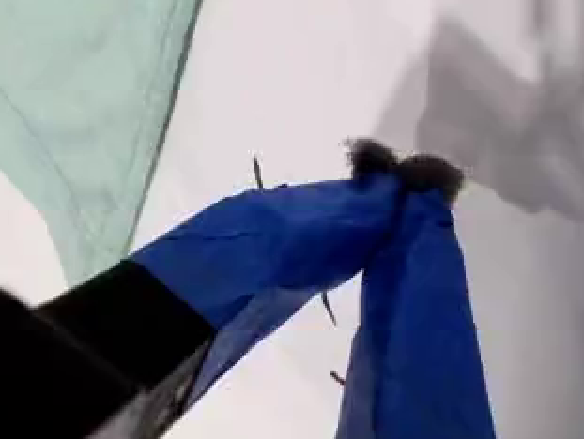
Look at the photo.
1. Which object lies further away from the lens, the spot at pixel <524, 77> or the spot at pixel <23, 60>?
spot at pixel <23, 60>
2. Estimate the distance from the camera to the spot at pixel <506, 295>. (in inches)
6.8
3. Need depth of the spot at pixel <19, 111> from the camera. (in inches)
10.4
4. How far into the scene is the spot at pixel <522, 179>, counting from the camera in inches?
6.3
